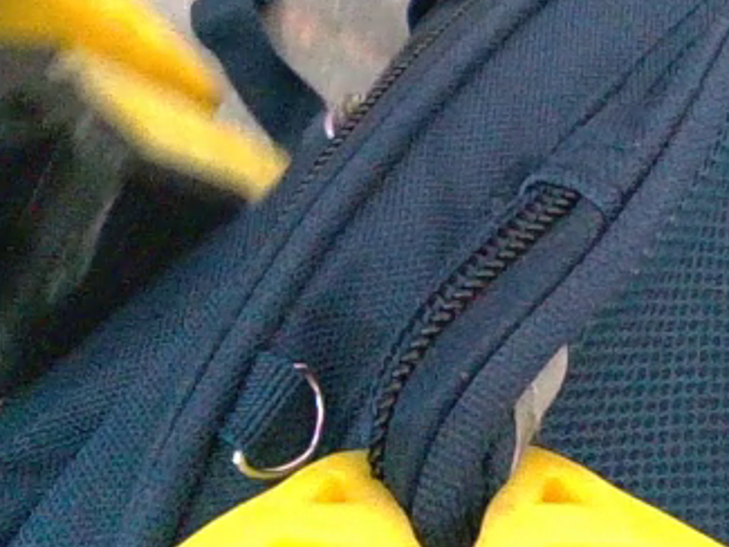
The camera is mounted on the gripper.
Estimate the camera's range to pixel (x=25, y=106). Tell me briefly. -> 11.9 cm or so.
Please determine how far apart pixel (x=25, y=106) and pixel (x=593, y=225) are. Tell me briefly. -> Approximately 7.6 cm.
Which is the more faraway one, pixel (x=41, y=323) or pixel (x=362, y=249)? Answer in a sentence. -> Pixel (x=41, y=323) sits farther back.
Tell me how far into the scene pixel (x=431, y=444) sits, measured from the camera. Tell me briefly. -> 8.3 cm or so.
